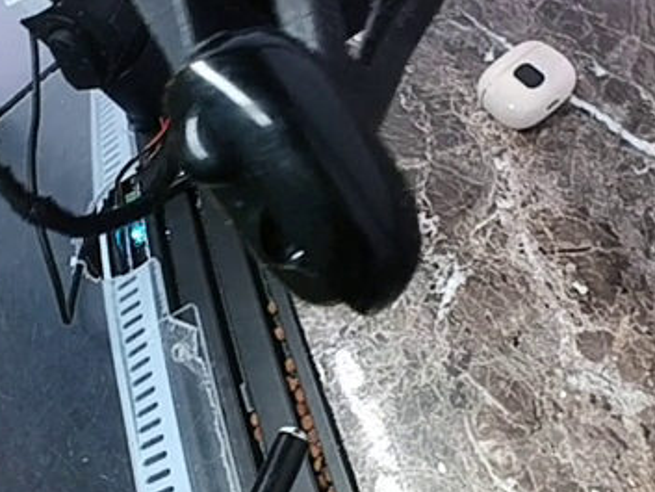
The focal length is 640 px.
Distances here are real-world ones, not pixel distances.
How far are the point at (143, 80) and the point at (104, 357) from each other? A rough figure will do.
It's about 20 cm.
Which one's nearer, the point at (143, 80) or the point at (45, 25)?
the point at (45, 25)
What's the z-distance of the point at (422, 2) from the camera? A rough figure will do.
Somewhere near 15 cm.
